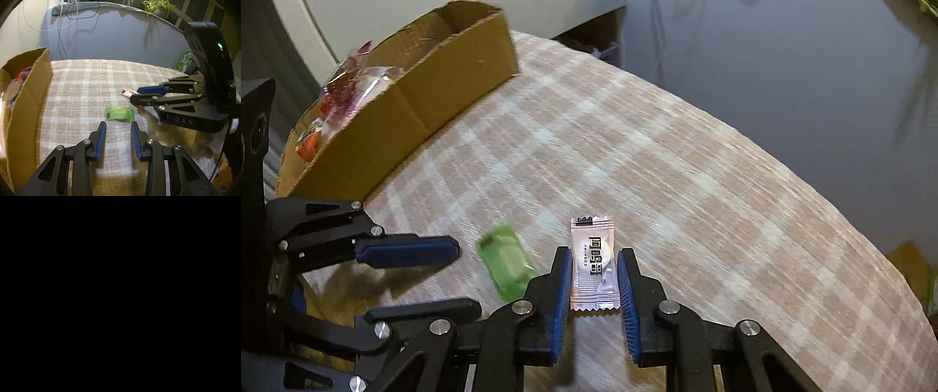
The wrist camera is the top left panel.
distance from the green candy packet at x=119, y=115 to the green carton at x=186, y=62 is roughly 87.9 centimeters
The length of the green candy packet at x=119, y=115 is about 4.9 centimeters.
